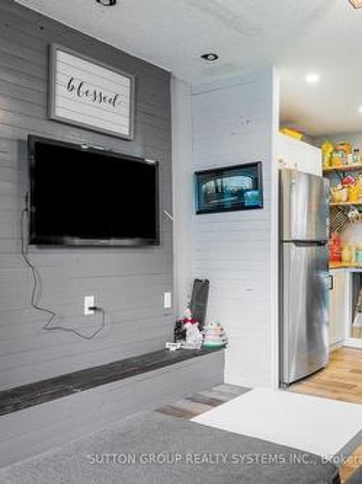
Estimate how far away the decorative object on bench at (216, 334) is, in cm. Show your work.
Opposite edges: (214, 322), (214, 347)
Actual size ≈ 20.8 cm
Size in pixels = 347 - 322 = 25 px
Focal length ≈ 440 px
Depth = focal length × actual size / size in pixels = 440 × 20.8 / 25 = 366.1 cm
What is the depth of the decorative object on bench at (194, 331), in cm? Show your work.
Opposite edges: (192, 318), (192, 349)
Actual size ≈ 24.9 cm
Size in pixels = 349 - 318 = 31 px
Depth = focal length × actual size / size in pixels = 440 × 24.9 / 31 = 353.4 cm
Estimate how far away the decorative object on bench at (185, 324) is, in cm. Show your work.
Opposite edges: (173, 338), (198, 321)
Actual size ≈ 25.4 cm
Size in pixels = √((198 - 173)² + (338 - 321)²) = 30 px
Depth = focal length × actual size / size in pixels = 440 × 25.4 / 30 = 372.5 cm
